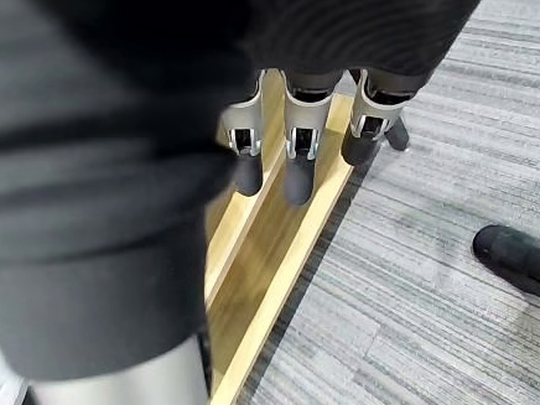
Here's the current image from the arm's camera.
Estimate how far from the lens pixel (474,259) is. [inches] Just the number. 20.8
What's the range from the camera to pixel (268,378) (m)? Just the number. 0.643
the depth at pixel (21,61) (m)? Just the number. 0.042
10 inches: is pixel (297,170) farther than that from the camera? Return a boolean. false
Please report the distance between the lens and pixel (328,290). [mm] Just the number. 626
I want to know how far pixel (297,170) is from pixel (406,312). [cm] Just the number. 46.4
